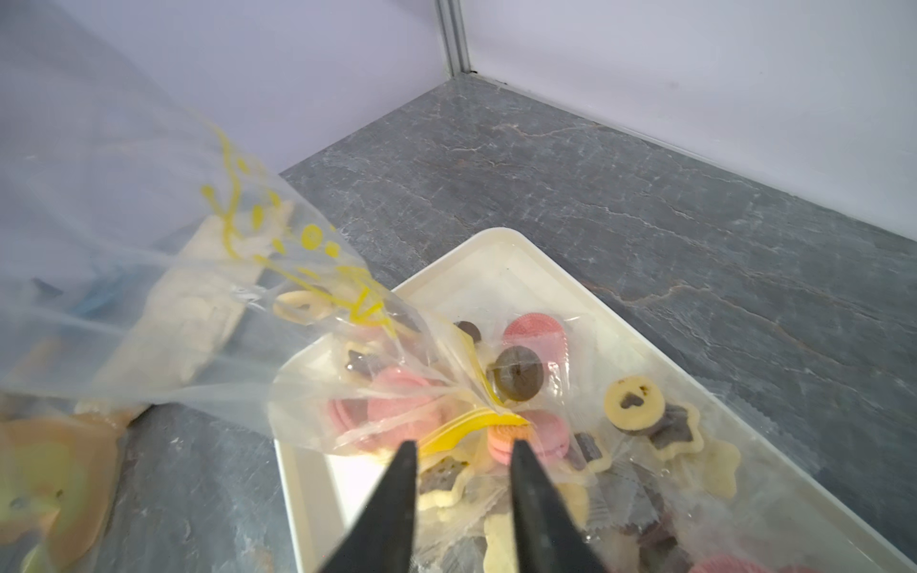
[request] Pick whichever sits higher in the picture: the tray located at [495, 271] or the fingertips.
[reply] the tray located at [495, 271]
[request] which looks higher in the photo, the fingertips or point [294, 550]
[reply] the fingertips
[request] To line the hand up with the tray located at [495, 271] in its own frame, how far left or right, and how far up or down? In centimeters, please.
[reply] 2.8 cm right and 3.1 cm down
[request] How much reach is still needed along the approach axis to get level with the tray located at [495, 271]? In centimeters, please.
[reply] 18.8 cm
